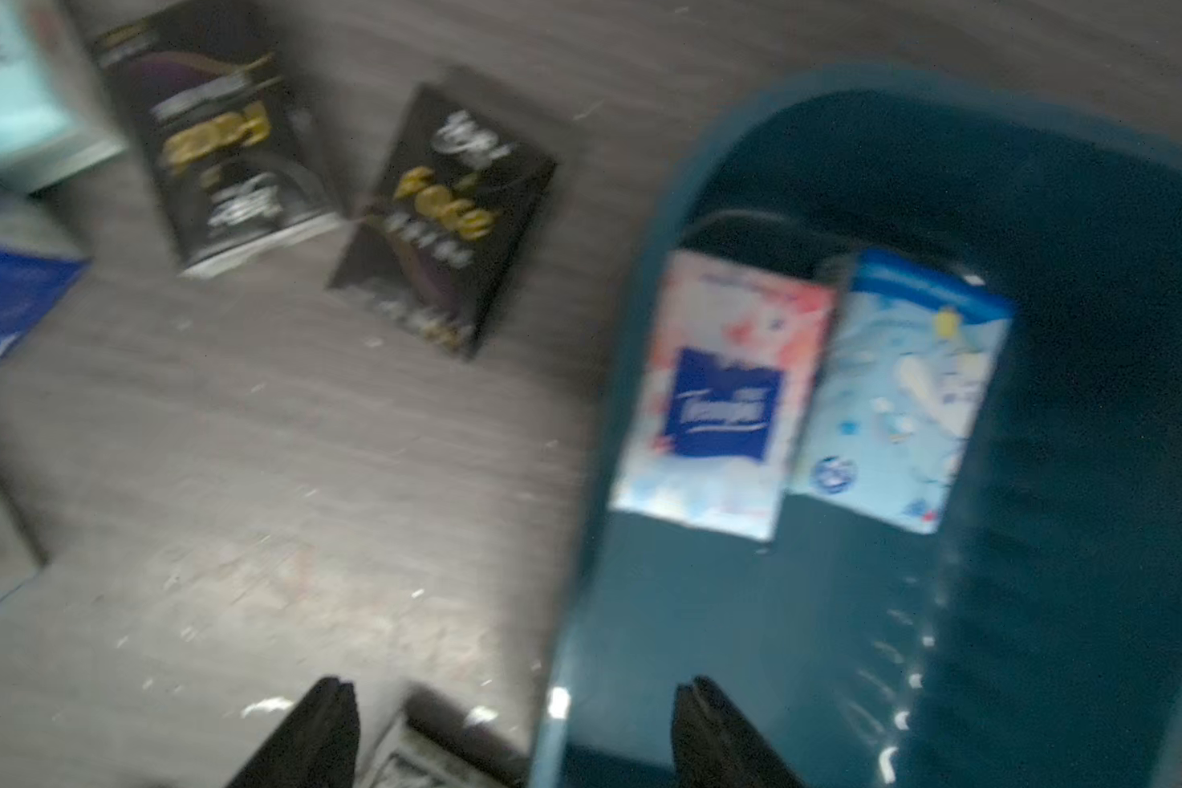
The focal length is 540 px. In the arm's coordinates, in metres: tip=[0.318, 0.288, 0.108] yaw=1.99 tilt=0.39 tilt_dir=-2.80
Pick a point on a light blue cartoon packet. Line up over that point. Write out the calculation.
Light blue cartoon packet: pixel (919, 339)
Going straight down, the gripper lands at: (523, 527)
Error right in the picture: about 0.114 m
Error up in the picture: about 0.061 m
Picture right, in the arm's axes = (cos(yaw), sin(yaw)) = (cos(1.99), sin(1.99)) = (-0.407, 0.913)
Picture up, in the arm's axes = (-sin(yaw), cos(yaw)) = (-0.913, -0.407)
Move = error right * picture right + error up * picture up = 0.114 * (-0.407, 0.913) + 0.061 * (-0.913, -0.407) = (-0.102, 0.079) m
Target = tip + move = (0.318, 0.288) + (-0.102, 0.079) = (0.216, 0.367) m
Distance to move = sqrt((-0.102)^2 + 0.079^2) = 0.129 m
Lined up before moving (within 0.02 m)? 0.129 >= 0.02, so no
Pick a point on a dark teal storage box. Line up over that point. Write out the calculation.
Dark teal storage box: pixel (972, 673)
Going straight down, the gripper lands at: (523, 527)
Error right in the picture: about 0.152 m
Error up in the picture: about -0.044 m
Picture right, in the arm's axes = (cos(yaw), sin(yaw)) = (cos(1.99), sin(1.99)) = (-0.407, 0.913)
Picture up, in the arm's axes = (-sin(yaw), cos(yaw)) = (-0.913, -0.407)
Move = error right * picture right + error up * picture up = 0.152 * (-0.407, 0.913) + (-0.044) * (-0.913, -0.407) = (-0.022, 0.157) m
Target = tip + move = (0.318, 0.288) + (-0.022, 0.157) = (0.296, 0.445) m
Distance to move = sqrt((-0.022)^2 + 0.157^2) = 0.159 m
Lined up before moving (within 0.02 m)? 0.159 >= 0.02, so no
